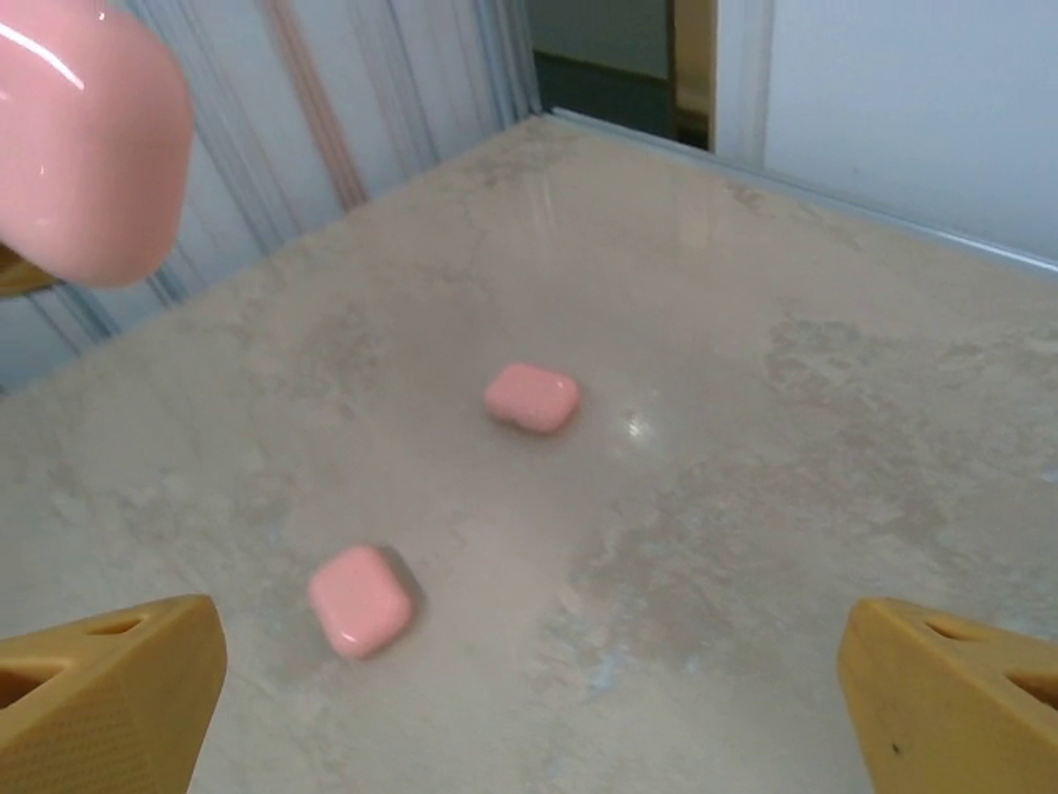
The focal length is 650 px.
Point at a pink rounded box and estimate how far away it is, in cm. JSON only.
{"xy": [361, 604], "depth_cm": 33.7}
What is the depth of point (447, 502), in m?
0.399
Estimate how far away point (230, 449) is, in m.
0.469
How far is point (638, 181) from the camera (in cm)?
62.9
